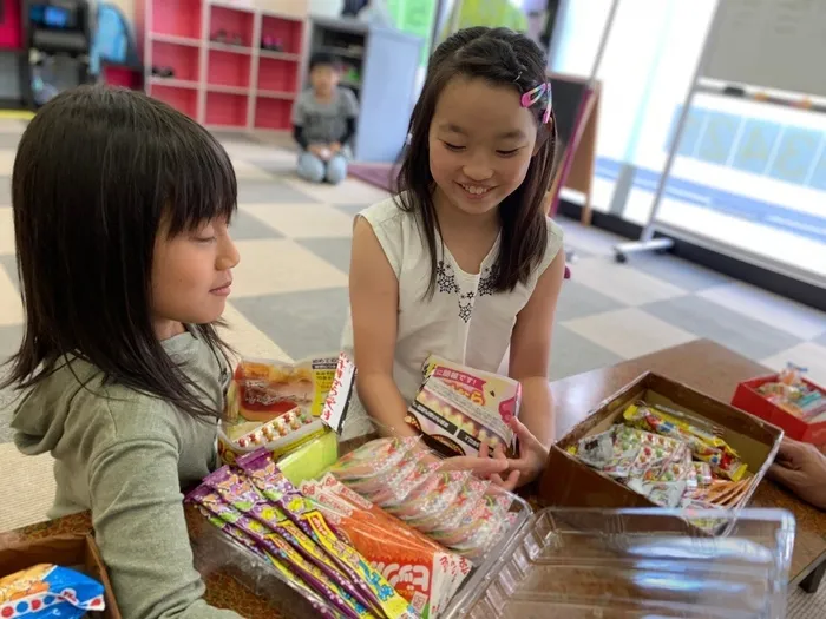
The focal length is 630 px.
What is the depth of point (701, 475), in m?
0.826
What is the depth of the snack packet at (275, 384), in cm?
75.0
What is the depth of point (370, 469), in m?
0.687
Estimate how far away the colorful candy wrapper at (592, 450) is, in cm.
80.0
